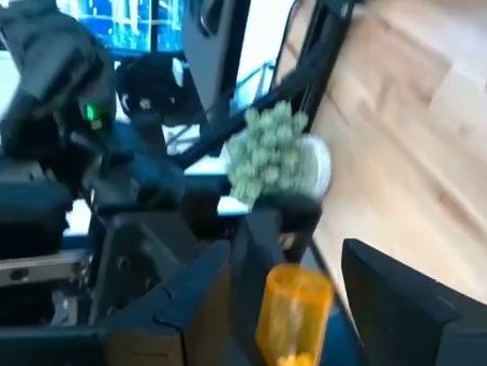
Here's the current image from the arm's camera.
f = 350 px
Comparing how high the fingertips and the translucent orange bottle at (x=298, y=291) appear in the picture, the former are higher.
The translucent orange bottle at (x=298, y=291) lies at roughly 9 cm from the camera.
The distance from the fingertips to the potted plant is 33 cm.
